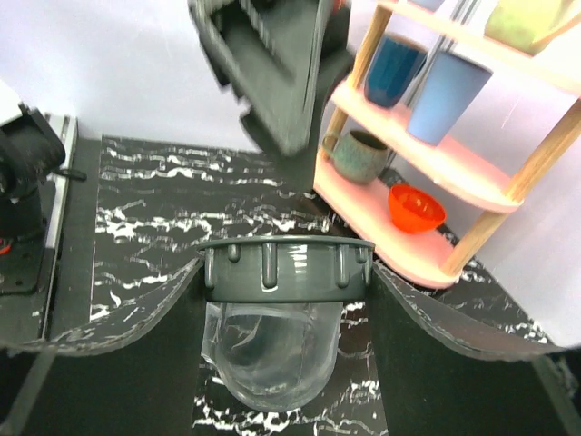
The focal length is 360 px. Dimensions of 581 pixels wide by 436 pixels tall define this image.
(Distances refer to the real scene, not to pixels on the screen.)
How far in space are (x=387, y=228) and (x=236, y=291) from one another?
582 millimetres

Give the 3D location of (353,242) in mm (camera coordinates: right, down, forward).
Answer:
(19, 6, 113)

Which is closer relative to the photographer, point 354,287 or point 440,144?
point 354,287

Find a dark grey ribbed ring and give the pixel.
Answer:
[286, 268]

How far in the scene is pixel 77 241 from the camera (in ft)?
1.499

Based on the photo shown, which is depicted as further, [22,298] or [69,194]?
[69,194]

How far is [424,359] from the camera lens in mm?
81

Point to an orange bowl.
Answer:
(416, 207)

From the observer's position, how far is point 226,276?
0.362ft

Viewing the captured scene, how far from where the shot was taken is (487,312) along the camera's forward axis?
0.612 meters

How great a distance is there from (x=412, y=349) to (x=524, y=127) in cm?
71.8

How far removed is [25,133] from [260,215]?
1.125 ft

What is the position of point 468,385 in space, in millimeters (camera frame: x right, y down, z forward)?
(30, 28, 61)

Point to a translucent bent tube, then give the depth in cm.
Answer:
(272, 359), 12.4 cm

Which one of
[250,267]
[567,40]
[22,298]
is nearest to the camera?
[250,267]

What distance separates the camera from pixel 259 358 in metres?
0.124

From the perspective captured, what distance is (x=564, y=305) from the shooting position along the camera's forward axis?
596mm

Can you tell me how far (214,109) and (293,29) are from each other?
1.900 feet

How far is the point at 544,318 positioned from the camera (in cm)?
62.4

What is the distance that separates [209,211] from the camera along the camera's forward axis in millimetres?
579
